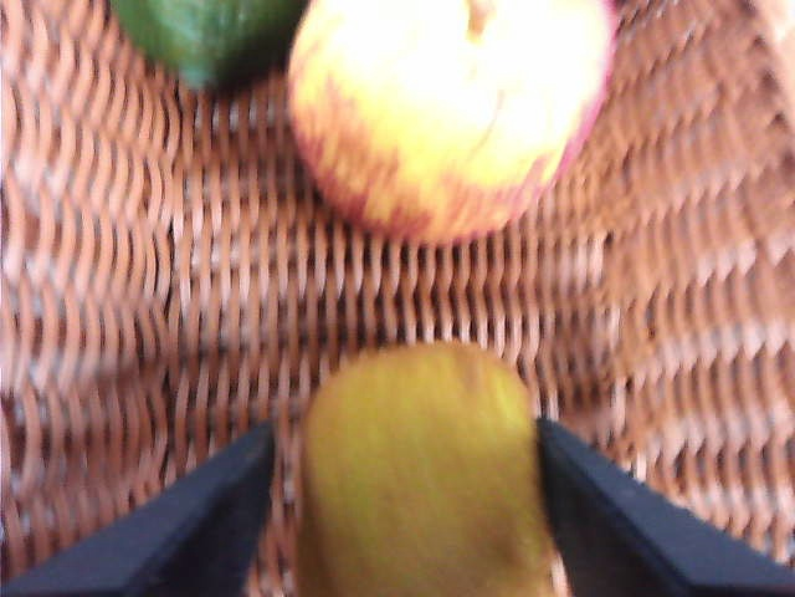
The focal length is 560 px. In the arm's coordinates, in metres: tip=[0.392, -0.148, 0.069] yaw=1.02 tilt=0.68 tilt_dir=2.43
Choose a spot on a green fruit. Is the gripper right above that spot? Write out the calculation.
Green fruit: pixel (204, 37)
Where the gripper would land: (411, 435)
Offset right in the picture ≈ -0.050 m
Offset up in the picture ≈ 0.091 m
Picture right, in the arm's axes = (cos(yaw), sin(yaw)) = (cos(1.02), sin(1.02)) = (0.523, 0.852)
Picture up, in the arm's axes = (-sin(yaw), cos(yaw)) = (-0.852, 0.523)
Move = offset right × picture right + offset up × picture up = -0.050 × (0.523, 0.852) + 0.091 × (-0.852, 0.523) = (-0.104, 0.005) m
New position = tip + move = (0.392, -0.148) + (-0.104, 0.005) = (0.288, -0.143) m
Distance to move = √((-0.104)² + 0.005²) = 0.104 m
Lined up (within 0.02 m)? 0.104 ≥ 0.02, so no
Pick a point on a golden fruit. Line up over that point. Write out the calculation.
Golden fruit: pixel (422, 479)
Where the gripper would land: (411, 435)
Offset right in the picture ≈ 0.000 m
Offset up in the picture ≈ -0.009 m
Picture right, in the arm's axes = (cos(yaw), sin(yaw)) = (cos(1.02), sin(1.02)) = (0.523, 0.852)
Picture up, in the arm's axes = (-sin(yaw), cos(yaw)) = (-0.852, 0.523)
Move = offset right × picture right + offset up × picture up = 0.000 × (0.523, 0.852) + (-0.009) × (-0.852, 0.523) = (0.008, -0.005) m
New position = tip + move = (0.392, -0.148) + (0.008, -0.005) = (0.400, -0.153) m
Distance to move = √(0.008² + (-0.005)²) = 0.009 m
Lined up before moving (within 0.02 m)? 0.009 < 0.02, so yes
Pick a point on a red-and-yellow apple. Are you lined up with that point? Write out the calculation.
Red-and-yellow apple: pixel (449, 112)
Where the gripper would land: (411, 435)
Offset right in the picture ≈ 0.002 m
Offset up in the picture ≈ 0.055 m
Picture right, in the arm's axes = (cos(yaw), sin(yaw)) = (cos(1.02), sin(1.02)) = (0.523, 0.852)
Picture up, in the arm's axes = (-sin(yaw), cos(yaw)) = (-0.852, 0.523)
Move = offset right × picture right + offset up × picture up = 0.002 × (0.523, 0.852) + 0.055 × (-0.852, 0.523) = (-0.046, 0.030) m
New position = tip + move = (0.392, -0.148) + (-0.046, 0.030) = (0.346, -0.118) m
Distance to move = √((-0.046)² + 0.030²) = 0.055 m
Lined up (within 0.02 m)? 0.055 ≥ 0.02, so no
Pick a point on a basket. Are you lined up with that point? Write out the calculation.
Basket: pixel (150, 322)
Where the gripper would land: (411, 435)
Offset right in the picture ≈ -0.064 m
Offset up in the picture ≈ 0.030 m
Picture right, in the arm's axes = (cos(yaw), sin(yaw)) = (cos(1.02), sin(1.02)) = (0.523, 0.852)
Picture up, in the arm's axes = (-sin(yaw), cos(yaw)) = (-0.852, 0.523)
Move = offset right × picture right + offset up × picture up = -0.064 × (0.523, 0.852) + 0.030 × (-0.852, 0.523) = (-0.059, -0.039) m
New position = tip + move = (0.392, -0.148) + (-0.059, -0.039) = (0.333, -0.187) m
Distance to move = √((-0.059)² + (-0.039)²) = 0.071 m
Lined up (within 0.02 m)? 0.071 ≥ 0.02, so no
